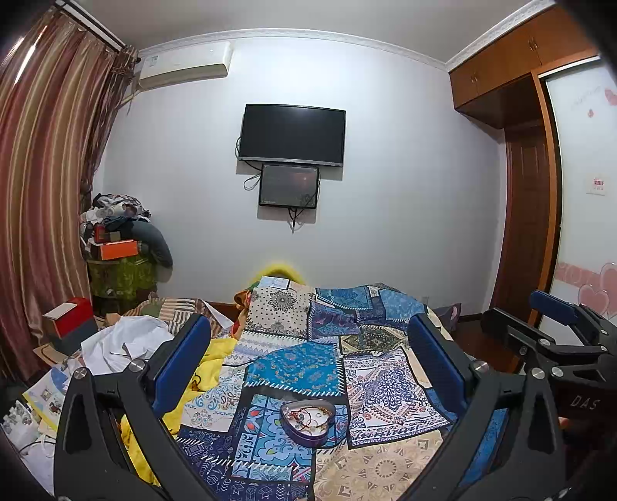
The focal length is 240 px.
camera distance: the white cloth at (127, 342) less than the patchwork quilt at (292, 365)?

No.

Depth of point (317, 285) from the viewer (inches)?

Around 70.3 in.

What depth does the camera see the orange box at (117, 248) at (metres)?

Around 1.132 m.

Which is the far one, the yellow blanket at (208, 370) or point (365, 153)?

Point (365, 153).

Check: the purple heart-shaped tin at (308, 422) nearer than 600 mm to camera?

Yes.

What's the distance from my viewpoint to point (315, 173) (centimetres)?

Around 156.7 cm.

